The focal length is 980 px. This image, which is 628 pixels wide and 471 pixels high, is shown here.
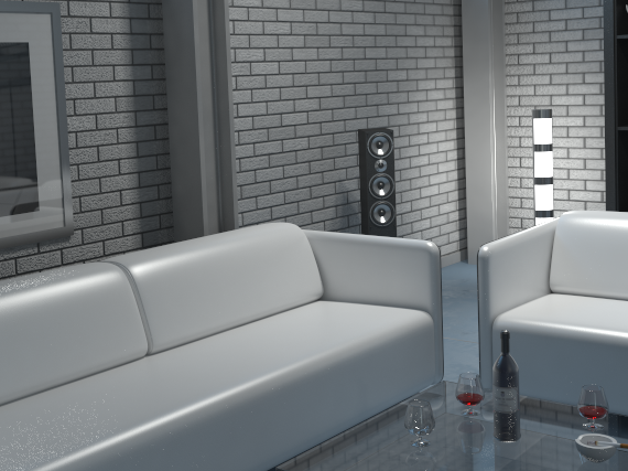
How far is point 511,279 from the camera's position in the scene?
13.4ft

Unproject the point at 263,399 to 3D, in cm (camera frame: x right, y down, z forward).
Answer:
(-17, 53, 324)

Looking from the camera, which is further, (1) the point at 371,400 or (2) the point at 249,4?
(2) the point at 249,4

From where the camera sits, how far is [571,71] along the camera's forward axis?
6554mm

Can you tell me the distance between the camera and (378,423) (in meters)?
3.04

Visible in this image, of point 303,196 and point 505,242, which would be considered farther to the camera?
point 303,196

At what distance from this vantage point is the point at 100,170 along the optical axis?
4385 mm

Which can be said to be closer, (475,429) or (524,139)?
(475,429)

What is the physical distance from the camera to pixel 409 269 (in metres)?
4.12

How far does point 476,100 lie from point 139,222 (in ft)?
9.71

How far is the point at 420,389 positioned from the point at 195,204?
1333 millimetres

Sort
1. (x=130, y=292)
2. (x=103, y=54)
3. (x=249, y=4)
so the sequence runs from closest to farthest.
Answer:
(x=130, y=292)
(x=103, y=54)
(x=249, y=4)

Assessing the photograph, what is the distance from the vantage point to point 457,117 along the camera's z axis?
271 inches

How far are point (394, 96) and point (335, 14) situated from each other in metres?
0.79

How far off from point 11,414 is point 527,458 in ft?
5.04

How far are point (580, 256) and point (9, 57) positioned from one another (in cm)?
257

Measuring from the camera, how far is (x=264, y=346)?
3.62 meters

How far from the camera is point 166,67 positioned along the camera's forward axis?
14.8ft

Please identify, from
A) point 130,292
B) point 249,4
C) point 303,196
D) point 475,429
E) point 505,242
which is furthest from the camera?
point 303,196

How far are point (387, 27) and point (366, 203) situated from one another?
134cm

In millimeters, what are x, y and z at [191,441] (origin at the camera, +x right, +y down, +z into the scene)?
(-371, 618, 2984)

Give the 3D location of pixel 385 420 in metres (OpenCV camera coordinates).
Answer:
(0.22, 0.57, 3.06)

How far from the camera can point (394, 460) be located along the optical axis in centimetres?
276
